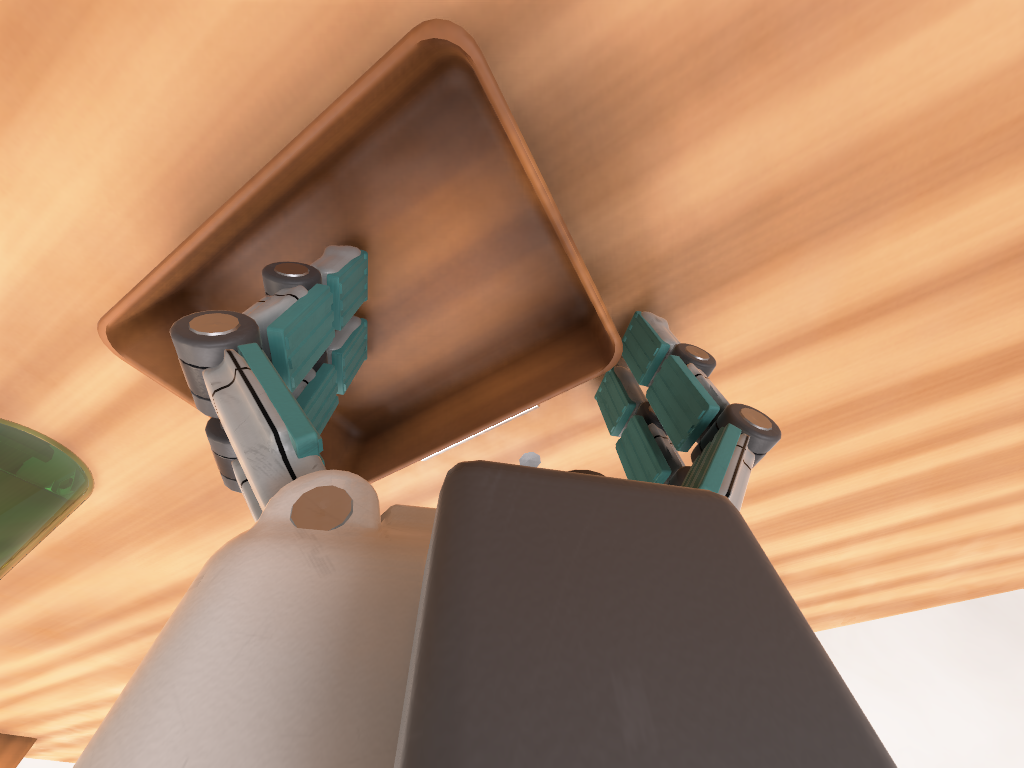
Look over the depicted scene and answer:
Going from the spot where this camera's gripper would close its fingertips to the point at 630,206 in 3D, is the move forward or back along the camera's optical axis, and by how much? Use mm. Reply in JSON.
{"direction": "back", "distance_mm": 18}

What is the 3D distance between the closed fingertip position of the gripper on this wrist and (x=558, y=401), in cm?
5.4

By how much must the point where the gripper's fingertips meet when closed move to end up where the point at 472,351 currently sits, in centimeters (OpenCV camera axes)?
(-1.2, 0.3, 1.1)

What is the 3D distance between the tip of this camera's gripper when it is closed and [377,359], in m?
0.056

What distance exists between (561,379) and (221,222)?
0.107 m

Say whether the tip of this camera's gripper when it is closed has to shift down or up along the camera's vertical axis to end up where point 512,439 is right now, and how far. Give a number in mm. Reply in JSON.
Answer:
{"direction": "down", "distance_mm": 48}

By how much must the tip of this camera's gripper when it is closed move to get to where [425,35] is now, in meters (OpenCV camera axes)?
(-0.011, -0.053, -0.077)

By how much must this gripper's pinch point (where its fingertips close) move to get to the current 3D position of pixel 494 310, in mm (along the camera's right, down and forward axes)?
(-1, -13, -1)

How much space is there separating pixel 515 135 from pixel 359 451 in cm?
15.0

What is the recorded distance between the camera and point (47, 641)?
34.6 centimetres

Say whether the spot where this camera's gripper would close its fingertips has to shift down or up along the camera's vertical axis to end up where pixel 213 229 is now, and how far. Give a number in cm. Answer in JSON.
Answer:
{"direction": "up", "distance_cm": 2.3}

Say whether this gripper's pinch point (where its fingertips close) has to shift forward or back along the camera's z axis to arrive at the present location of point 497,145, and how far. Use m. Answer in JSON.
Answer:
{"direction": "back", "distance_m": 0.035}

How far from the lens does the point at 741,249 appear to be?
0.141 m

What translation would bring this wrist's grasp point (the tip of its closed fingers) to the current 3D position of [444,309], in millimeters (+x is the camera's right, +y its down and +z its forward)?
(-22, -13, -1)

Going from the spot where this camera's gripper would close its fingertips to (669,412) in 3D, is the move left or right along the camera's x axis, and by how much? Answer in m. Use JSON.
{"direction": "right", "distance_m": 0.058}

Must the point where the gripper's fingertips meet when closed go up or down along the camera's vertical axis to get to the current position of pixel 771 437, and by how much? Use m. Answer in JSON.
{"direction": "down", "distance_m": 0.031}

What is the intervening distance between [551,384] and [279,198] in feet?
0.345

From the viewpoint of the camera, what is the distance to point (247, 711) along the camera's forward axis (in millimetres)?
32

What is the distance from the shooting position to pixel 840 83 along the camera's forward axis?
0.111 meters

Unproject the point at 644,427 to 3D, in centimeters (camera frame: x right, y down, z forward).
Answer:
(4.9, 1.6, 13.3)
